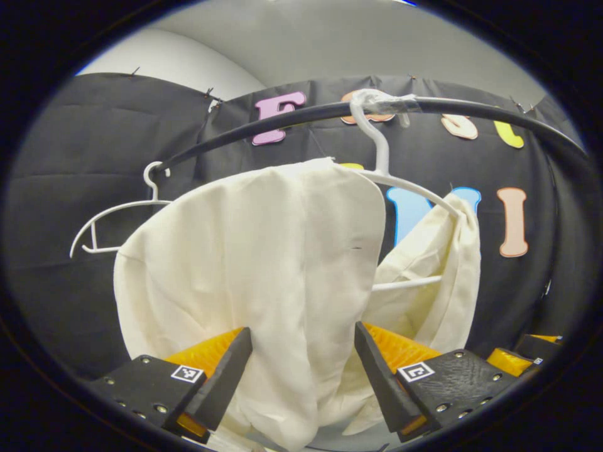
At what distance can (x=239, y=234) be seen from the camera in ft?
0.430

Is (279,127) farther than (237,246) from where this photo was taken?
Yes

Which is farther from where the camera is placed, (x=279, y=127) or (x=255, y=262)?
(x=279, y=127)

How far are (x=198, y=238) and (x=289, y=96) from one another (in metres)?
1.063

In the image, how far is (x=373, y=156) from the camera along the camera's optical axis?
71.9cm

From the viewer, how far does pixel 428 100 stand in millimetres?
121

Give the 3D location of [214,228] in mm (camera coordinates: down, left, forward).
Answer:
(2, 61, 132)

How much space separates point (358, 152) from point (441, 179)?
352 millimetres

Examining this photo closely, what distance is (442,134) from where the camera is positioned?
0.598 meters

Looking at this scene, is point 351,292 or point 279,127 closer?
point 351,292

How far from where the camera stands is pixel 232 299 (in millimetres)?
129

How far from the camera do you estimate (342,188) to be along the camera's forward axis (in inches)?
5.31

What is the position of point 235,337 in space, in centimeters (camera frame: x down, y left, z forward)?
(8.4, 4.4, 10.9)

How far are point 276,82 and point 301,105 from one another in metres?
1.976

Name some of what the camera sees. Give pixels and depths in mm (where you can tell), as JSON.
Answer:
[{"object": "black rail", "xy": [289, 117], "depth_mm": 189}, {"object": "white hanger", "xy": [383, 163]}, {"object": "cream shirt", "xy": [257, 263], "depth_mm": 126}]

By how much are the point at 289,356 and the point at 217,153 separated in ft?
3.662

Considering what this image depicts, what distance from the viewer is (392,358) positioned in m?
0.079

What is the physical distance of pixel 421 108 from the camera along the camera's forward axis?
5.03 inches
